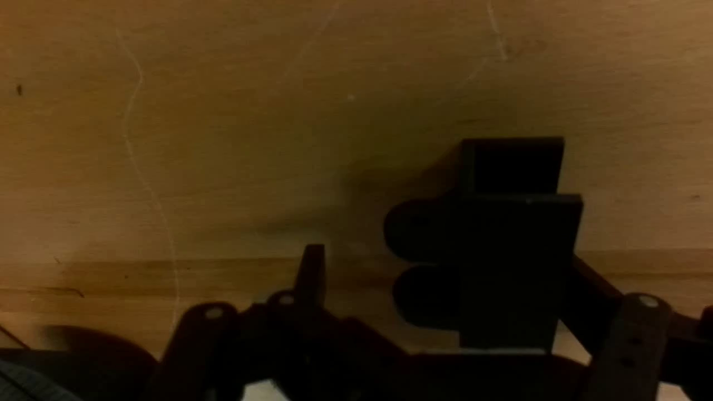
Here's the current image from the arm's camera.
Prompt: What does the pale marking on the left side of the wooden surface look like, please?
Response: A thin, wavy line

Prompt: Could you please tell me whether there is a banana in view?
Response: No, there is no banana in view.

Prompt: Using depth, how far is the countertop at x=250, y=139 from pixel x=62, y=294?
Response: approximately 0.197 m

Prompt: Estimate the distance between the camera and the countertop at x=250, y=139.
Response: approximately 0.152 m

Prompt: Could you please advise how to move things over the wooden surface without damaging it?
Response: Please lift items rather than dragging them, so the wood doesn't get scratched.

